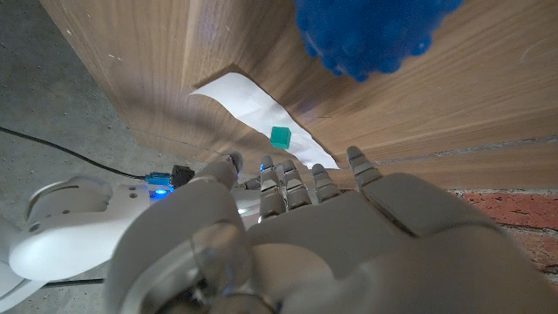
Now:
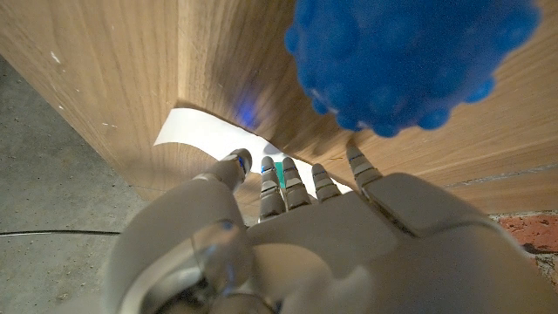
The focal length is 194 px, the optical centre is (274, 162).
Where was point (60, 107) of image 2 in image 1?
[68, 32]
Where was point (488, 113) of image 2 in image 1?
[459, 85]
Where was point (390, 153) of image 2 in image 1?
[375, 116]
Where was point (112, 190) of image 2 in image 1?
[108, 132]
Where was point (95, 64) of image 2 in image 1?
out of view
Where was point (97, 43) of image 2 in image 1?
out of view
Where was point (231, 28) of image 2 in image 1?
out of view
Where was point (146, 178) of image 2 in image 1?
[145, 120]
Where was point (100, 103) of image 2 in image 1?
[110, 32]
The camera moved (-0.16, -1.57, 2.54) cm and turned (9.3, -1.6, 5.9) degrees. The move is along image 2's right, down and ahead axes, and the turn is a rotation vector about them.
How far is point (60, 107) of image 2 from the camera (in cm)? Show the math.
In image 1: (68, 32)
Lens distortion: small, but non-square pixels can throw off triangulation
Depth ≈ 18.2 cm
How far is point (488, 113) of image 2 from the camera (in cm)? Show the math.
In image 1: (459, 85)
Lens distortion: small, but non-square pixels can throw off triangulation
Depth ≈ 13.9 cm
